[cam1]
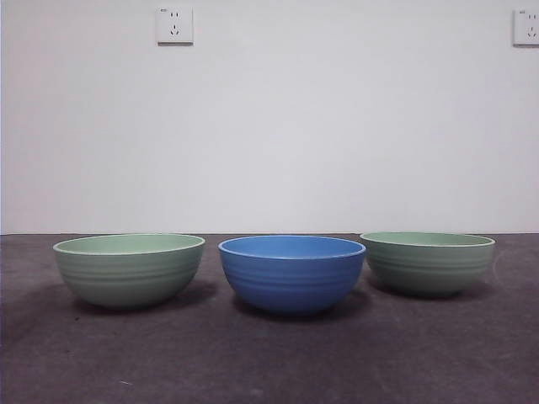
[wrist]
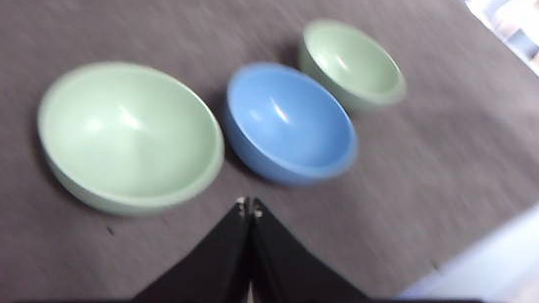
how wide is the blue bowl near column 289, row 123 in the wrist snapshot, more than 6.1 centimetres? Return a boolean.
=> true
